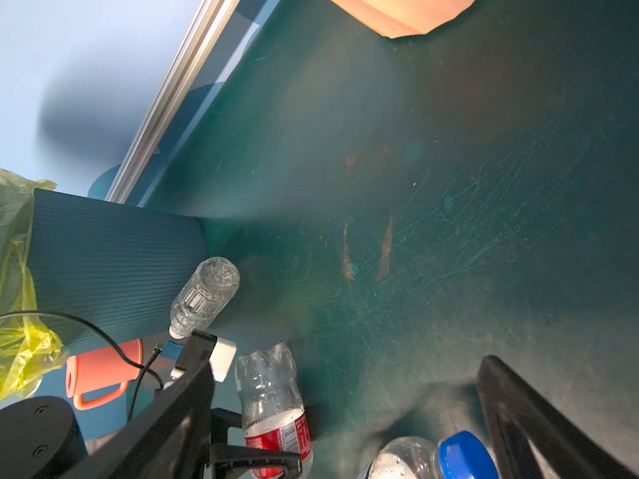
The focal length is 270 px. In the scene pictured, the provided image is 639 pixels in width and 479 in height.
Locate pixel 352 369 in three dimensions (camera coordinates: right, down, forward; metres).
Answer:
(0.033, 0.115, 0.263)

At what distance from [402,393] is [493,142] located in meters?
0.198

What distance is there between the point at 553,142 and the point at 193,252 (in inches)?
19.07

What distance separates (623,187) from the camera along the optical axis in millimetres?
139

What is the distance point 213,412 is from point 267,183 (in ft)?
0.822

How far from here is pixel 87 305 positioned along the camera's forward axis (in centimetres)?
36.6

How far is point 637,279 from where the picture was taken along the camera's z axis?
0.136 meters

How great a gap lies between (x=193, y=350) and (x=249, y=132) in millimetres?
302

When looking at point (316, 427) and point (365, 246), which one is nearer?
point (365, 246)

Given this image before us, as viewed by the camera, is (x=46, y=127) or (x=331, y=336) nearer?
(x=331, y=336)

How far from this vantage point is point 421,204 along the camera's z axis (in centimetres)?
22.1

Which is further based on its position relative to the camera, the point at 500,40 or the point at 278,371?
the point at 278,371

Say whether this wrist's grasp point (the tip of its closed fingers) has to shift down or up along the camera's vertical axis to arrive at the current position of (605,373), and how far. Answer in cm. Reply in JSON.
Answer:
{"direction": "down", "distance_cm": 2.6}

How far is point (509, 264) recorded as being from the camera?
176 mm

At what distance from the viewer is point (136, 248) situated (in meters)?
0.412

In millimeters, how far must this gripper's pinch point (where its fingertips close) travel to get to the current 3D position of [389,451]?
138

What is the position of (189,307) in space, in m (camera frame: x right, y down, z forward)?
(-0.177, 0.086, 0.390)

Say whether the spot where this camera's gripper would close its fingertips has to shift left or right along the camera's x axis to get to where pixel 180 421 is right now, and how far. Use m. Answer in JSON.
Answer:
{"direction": "left", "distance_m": 0.047}

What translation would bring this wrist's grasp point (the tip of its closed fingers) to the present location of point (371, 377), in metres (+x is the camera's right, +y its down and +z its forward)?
(0.043, 0.072, 0.151)

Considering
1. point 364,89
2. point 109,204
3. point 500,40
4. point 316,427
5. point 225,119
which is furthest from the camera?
point 225,119

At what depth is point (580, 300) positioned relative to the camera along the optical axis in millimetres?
151

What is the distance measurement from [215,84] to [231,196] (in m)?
0.218

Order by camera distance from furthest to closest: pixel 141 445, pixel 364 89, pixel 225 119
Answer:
1. pixel 225 119
2. pixel 364 89
3. pixel 141 445

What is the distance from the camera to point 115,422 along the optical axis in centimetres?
73.1

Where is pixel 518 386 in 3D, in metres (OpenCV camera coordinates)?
(0.056, 0.038, 0.074)

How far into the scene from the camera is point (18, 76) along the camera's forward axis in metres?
0.416

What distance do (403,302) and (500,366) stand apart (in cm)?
14.8
